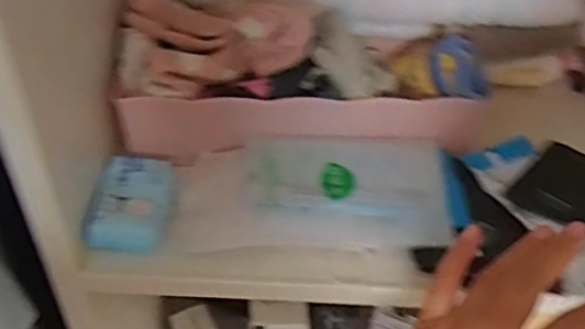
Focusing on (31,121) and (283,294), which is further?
(283,294)

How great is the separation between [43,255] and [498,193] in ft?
1.011

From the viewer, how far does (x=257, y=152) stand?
466 millimetres

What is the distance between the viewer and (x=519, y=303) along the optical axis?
347 mm

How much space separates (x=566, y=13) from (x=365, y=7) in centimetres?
15.7

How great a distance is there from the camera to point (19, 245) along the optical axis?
46.7cm

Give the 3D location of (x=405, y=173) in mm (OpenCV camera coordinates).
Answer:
(78, 6, 455)

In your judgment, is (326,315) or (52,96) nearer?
(52,96)

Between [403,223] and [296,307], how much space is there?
202 mm

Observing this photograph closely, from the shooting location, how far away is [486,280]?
0.360m

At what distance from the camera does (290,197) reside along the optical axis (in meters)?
0.439

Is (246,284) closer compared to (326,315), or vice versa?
(246,284)

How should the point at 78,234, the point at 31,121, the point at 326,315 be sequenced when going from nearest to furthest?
1. the point at 31,121
2. the point at 78,234
3. the point at 326,315

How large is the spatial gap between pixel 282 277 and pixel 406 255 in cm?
8.3

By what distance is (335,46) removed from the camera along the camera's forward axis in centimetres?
48.1

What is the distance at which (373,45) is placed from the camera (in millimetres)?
522

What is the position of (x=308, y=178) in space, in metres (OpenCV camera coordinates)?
(0.011, 0.010, 0.449)

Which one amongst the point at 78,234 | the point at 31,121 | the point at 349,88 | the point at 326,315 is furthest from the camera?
the point at 326,315

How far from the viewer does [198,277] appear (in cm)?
43.4

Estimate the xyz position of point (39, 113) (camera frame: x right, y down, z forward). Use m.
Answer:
(-0.144, -0.029, 0.378)

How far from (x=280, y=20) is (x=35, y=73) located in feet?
0.531

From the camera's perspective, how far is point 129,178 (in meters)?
0.472

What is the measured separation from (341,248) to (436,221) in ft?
0.217
